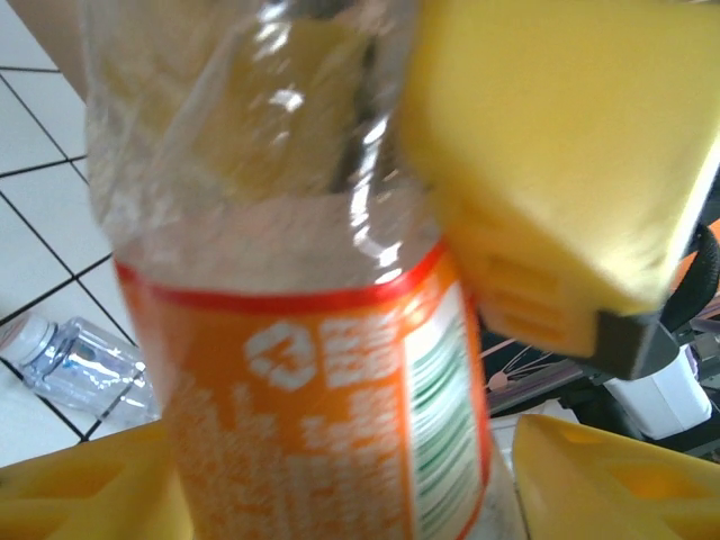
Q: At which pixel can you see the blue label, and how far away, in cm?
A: not in this picture
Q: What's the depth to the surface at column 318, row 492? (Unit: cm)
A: 4.9
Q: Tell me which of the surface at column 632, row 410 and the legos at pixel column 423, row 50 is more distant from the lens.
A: not found
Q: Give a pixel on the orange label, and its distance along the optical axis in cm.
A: column 315, row 416, 4.4 centimeters
